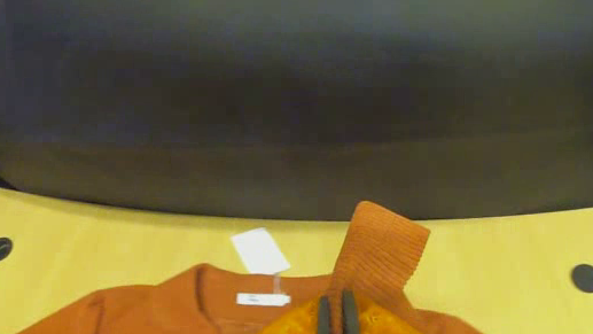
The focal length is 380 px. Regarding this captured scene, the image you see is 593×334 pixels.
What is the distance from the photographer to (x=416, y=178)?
399 millimetres

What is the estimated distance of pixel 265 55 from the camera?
0.281 m

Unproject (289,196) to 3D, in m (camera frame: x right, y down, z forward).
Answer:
(-0.009, 0.041, 0.442)

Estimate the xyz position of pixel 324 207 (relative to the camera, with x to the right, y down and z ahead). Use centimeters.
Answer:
(3.4, 5.7, 45.8)

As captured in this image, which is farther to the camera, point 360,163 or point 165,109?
point 360,163

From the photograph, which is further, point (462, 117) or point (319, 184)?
point (319, 184)

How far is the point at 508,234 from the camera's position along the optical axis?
1.462 feet

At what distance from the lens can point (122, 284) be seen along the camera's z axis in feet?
1.365

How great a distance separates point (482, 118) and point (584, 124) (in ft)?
0.453

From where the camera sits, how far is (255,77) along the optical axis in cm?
29.8

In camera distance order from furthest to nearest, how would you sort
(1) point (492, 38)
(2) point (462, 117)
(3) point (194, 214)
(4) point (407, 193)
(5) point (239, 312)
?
(3) point (194, 214)
(4) point (407, 193)
(5) point (239, 312)
(2) point (462, 117)
(1) point (492, 38)

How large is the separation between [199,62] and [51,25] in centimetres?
16.2

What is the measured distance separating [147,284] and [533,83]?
0.497 m

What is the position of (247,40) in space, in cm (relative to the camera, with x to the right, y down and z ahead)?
(-4.1, -11.1, 27.3)

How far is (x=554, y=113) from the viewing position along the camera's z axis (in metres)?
0.304

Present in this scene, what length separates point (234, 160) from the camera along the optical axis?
0.383 metres

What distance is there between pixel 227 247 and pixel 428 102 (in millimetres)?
321

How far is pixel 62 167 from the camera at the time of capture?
0.422 m

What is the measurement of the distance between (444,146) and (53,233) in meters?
0.568

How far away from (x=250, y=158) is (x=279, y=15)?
17.5cm

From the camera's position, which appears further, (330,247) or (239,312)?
(330,247)

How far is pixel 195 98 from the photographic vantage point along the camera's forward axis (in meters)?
0.317

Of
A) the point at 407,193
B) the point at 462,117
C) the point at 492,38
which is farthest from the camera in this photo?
the point at 407,193
